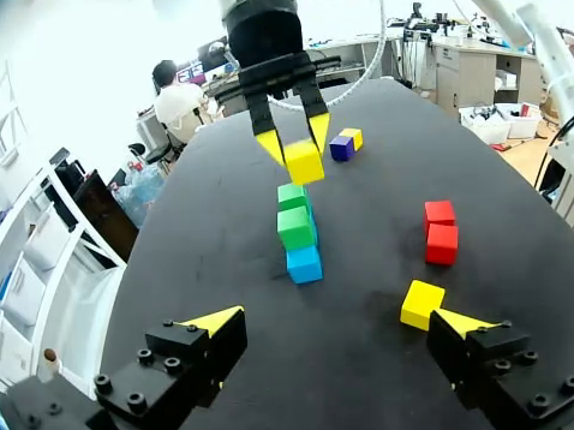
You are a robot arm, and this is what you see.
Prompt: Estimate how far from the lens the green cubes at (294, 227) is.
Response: 24.3 cm

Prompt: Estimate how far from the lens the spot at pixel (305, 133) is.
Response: 52.7 cm

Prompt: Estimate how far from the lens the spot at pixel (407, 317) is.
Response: 18.4 cm

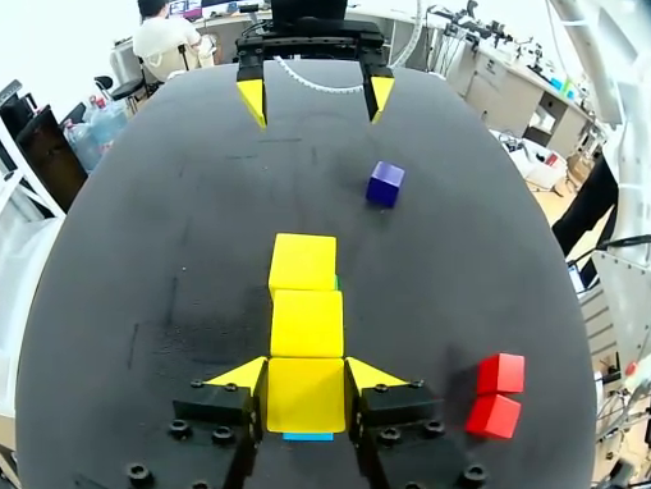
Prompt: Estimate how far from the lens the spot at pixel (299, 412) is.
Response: 8.9 cm

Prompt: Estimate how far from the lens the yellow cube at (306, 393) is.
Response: 9.4 cm

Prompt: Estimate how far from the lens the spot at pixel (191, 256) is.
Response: 22.5 cm

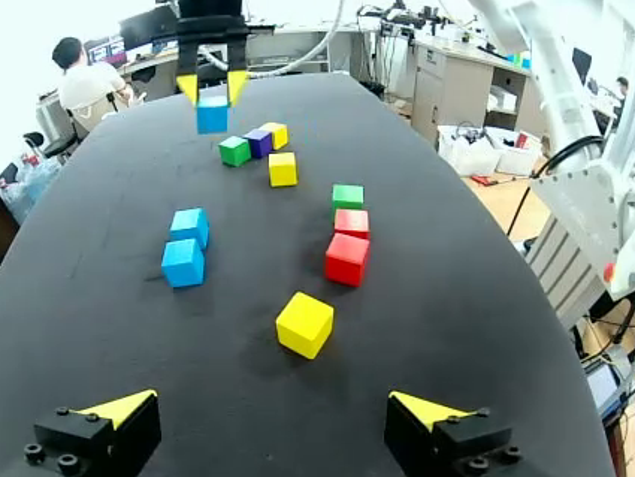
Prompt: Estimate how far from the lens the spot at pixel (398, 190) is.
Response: 37.8 cm

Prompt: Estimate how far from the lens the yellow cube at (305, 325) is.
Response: 20.6 cm

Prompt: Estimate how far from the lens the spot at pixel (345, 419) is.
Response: 18.5 cm

